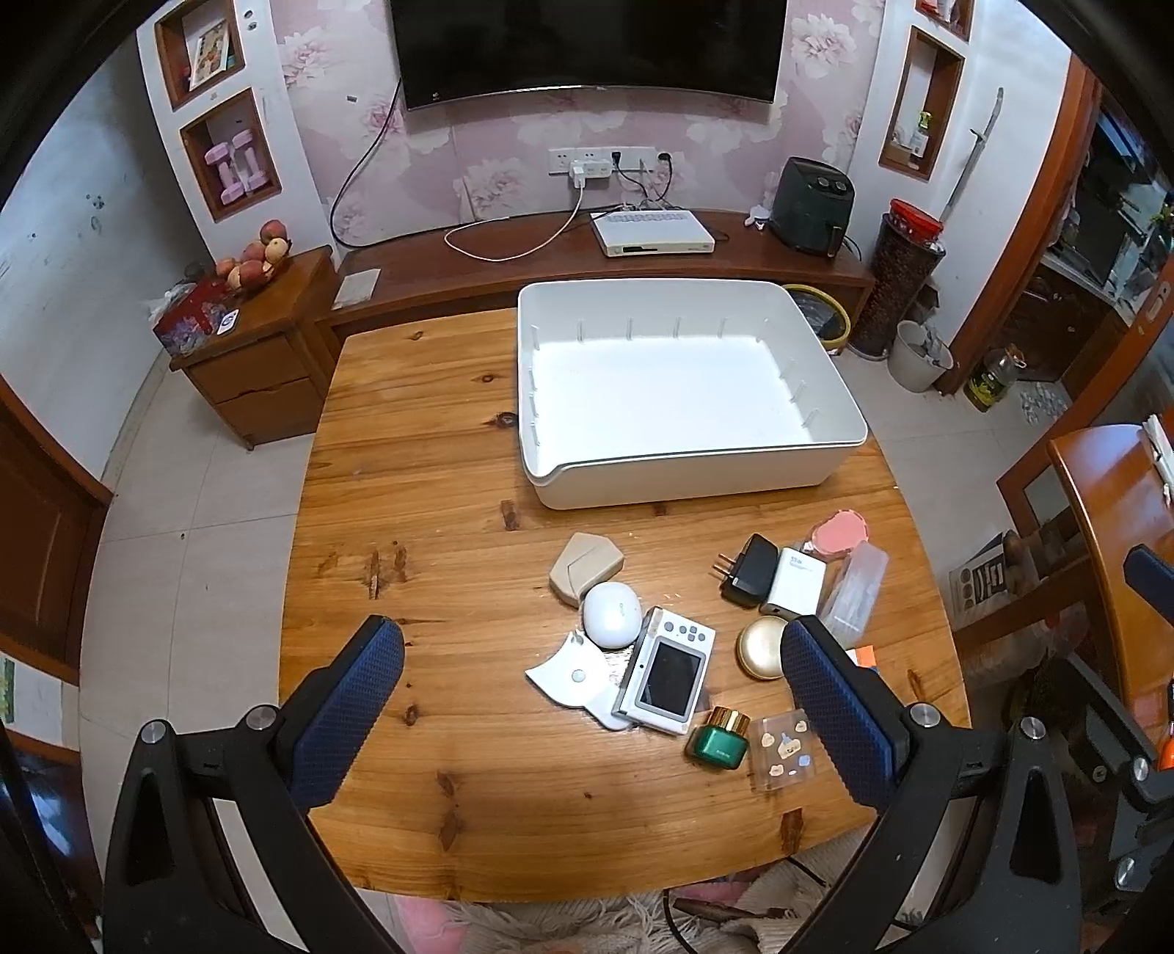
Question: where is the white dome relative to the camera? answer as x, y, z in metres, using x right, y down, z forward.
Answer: 0.017, 0.093, 0.333

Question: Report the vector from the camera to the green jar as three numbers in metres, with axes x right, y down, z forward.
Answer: 0.089, 0.175, 0.267

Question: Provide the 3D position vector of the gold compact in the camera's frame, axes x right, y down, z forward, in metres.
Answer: 0.139, 0.123, 0.323

